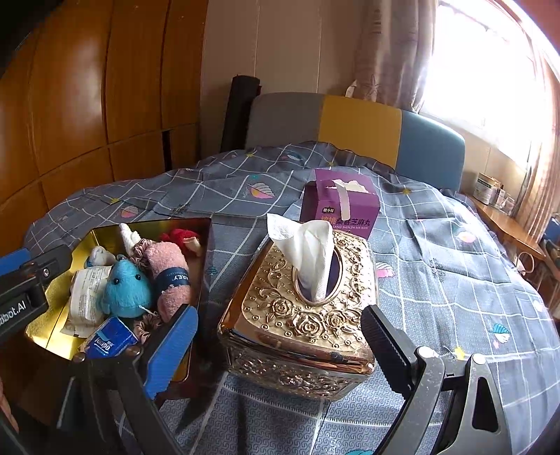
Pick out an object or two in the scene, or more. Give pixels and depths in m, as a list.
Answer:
- purple carton (341, 203): 0.267 m
- ornate gold tissue box (300, 315): 0.144 m

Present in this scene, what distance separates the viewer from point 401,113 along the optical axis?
2.455ft

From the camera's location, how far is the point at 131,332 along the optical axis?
0.183 m

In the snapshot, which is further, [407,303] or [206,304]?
[407,303]

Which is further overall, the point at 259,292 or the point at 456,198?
the point at 456,198

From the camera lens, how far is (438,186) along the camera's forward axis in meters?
0.783

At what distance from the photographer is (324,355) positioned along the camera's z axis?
0.124m

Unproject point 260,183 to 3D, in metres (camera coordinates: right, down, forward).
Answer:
(-0.048, -0.167, 0.568)

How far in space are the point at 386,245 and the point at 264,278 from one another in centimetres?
34.3

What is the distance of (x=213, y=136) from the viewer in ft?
4.374

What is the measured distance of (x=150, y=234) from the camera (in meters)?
0.351

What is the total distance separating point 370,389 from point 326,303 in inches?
5.29

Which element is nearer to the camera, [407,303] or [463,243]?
[407,303]

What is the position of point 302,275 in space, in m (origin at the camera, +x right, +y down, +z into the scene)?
(0.019, 0.024, 0.166)

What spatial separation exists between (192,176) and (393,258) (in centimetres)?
63.4

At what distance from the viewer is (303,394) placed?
0.155 meters

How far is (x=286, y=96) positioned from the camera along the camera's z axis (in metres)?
0.901

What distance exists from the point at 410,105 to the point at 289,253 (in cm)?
115.1
